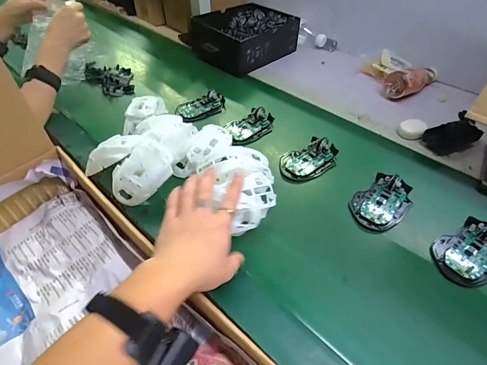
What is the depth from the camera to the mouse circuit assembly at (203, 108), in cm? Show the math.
Edges: (181, 117), (224, 96)
Physical size across the line of sight: about 10.2 cm
Apparent size = sqrt((224 - 181)^2 + (117 - 96)^2) = 48 px
Focal length: about 320 px
Distance from the camera = focal length * physical size / apparent size = 320 * 10.2 / 48 = 68.0 cm
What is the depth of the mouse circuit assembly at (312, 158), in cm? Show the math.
Edges: (282, 176), (334, 145)
Physical size across the line of sight: about 10.8 cm
Apparent size = sqrt((334 - 282)^2 + (176 - 145)^2) = 61 px
Distance from the camera = focal length * physical size / apparent size = 320 * 10.8 / 61 = 56.7 cm
